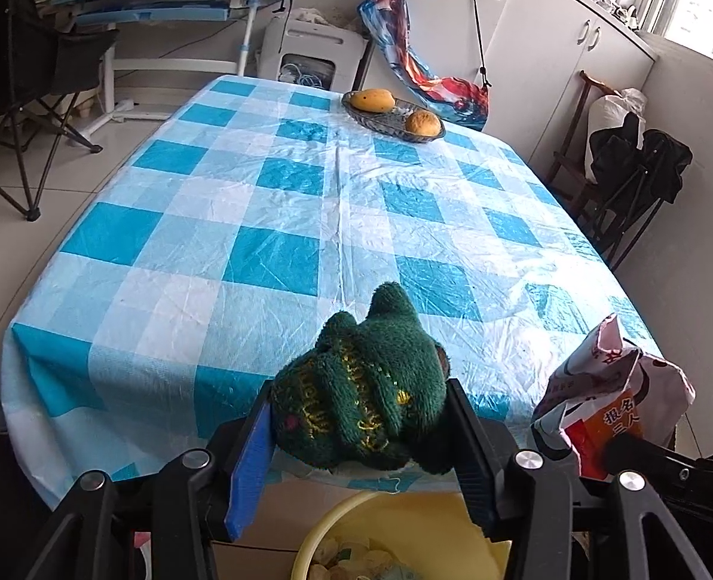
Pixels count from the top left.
In this image, is the spot at <228, 409> over 3 in away from the camera? Write 1 for yes and 0 for no. -> 1
How far away does the spot at <362, 283> sit from the point where this was shot? -> 8.9 in.
Estimate how far from the lens the spot at <95, 473> is. -> 2.5 in.
Along the viewing direction, how far away is the spot at <451, 75>? -> 45.8 in.
How far is the spot at <421, 39> from where the picture was taken? -> 42.0 in.
Estimate the real-world distance between the spot at <474, 565> and the spot at <228, 409>. -> 13.7 in.
The spot at <201, 43> is how far from the camera? -> 45.6 in.
